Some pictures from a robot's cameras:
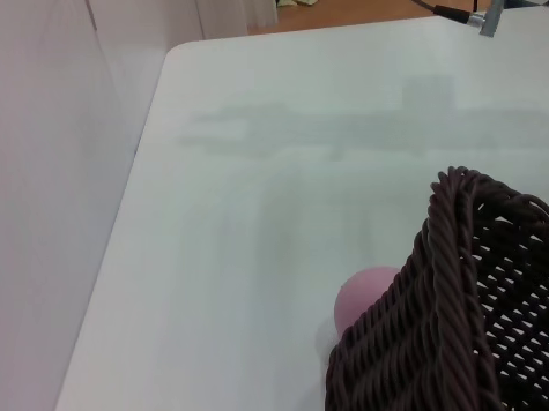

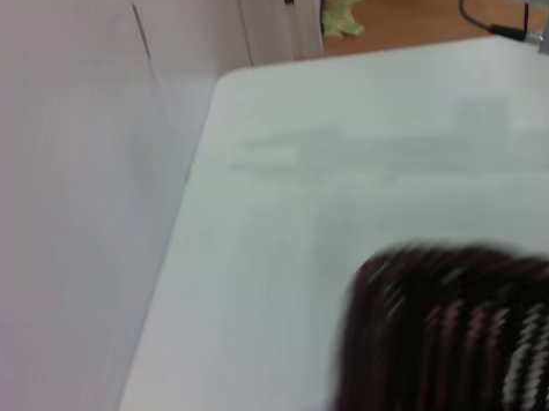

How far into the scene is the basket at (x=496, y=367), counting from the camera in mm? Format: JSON {"value_mm": 359}
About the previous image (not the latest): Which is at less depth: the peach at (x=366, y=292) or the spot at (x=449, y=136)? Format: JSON {"value": "peach at (x=366, y=292)"}
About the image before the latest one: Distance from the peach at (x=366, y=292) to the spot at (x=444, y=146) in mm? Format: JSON {"value_mm": 231}
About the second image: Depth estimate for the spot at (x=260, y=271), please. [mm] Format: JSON {"value_mm": 522}
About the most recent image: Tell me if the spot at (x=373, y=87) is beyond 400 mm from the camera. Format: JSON {"value": true}
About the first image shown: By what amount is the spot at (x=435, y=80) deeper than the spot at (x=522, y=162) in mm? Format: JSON {"value_mm": 113}
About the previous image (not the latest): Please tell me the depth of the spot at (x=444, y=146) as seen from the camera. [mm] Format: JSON {"value_mm": 589}
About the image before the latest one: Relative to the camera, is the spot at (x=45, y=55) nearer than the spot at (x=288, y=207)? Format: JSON {"value": true}
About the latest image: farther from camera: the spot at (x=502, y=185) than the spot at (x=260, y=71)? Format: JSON {"value": false}
